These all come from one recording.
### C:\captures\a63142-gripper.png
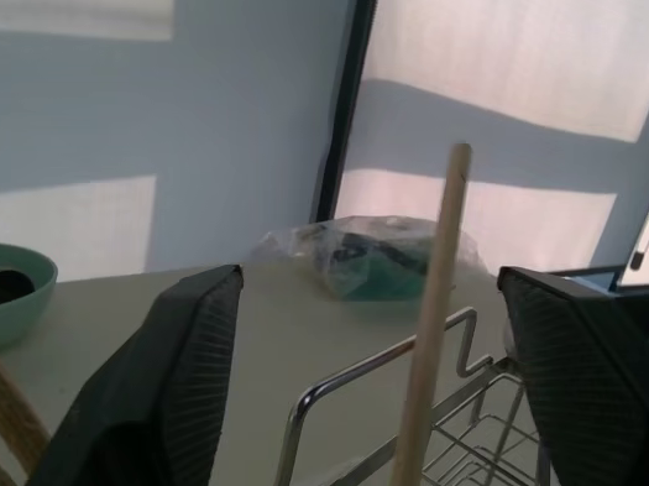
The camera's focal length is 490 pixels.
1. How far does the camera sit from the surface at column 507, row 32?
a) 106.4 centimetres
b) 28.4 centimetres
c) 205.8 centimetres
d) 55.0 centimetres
a
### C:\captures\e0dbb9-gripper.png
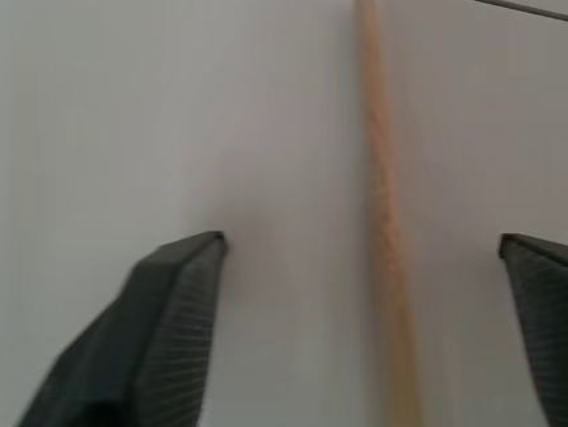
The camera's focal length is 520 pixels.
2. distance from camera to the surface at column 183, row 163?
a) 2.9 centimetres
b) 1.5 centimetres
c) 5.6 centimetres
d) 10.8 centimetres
d
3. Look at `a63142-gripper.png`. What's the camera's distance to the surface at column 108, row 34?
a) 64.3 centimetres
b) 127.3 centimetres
a
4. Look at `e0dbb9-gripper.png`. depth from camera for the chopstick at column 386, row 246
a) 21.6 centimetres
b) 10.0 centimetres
b
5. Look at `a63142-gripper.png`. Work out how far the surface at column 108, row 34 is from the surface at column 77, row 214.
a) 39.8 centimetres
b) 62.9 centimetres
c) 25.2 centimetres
c
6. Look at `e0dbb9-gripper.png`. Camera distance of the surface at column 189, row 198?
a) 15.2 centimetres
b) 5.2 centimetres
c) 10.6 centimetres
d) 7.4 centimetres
c
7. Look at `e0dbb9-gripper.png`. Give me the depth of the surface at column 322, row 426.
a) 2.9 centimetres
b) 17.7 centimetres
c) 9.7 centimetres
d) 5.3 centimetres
c
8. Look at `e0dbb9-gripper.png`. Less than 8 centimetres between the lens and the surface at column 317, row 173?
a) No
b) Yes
a
